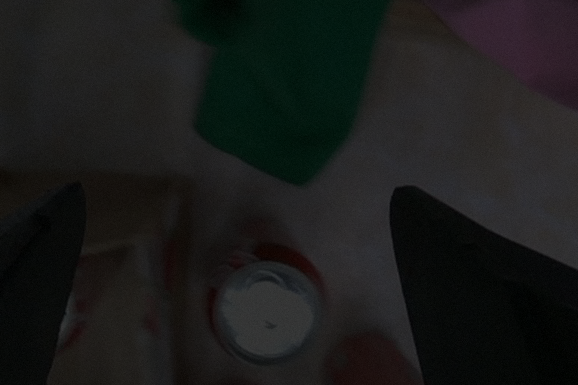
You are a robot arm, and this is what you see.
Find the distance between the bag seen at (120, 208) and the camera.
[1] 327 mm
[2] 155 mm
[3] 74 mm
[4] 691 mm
1
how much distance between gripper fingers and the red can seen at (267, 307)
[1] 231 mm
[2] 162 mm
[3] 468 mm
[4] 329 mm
2
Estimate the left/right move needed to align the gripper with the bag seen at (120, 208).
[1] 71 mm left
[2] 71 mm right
1
